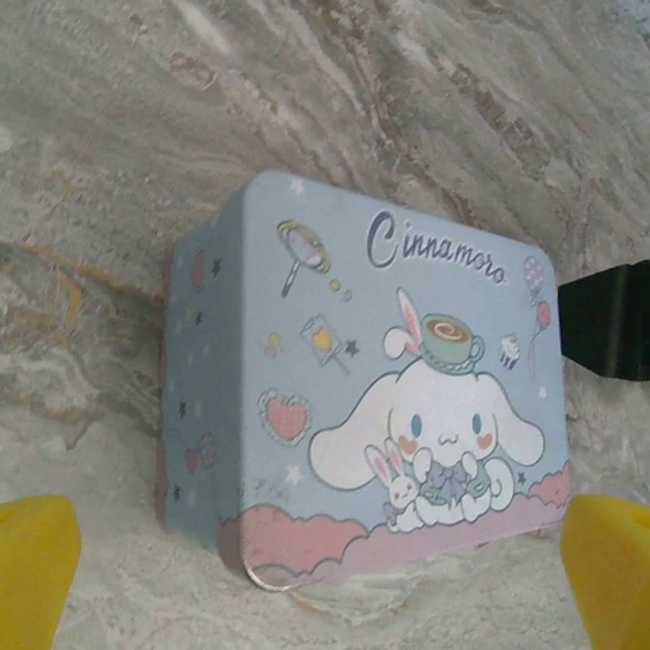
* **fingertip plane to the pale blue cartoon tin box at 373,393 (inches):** 3
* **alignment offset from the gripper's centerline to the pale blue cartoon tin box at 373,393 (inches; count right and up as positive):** (1, -1)
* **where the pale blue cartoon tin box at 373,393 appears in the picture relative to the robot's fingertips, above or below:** above
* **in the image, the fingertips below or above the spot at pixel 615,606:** above
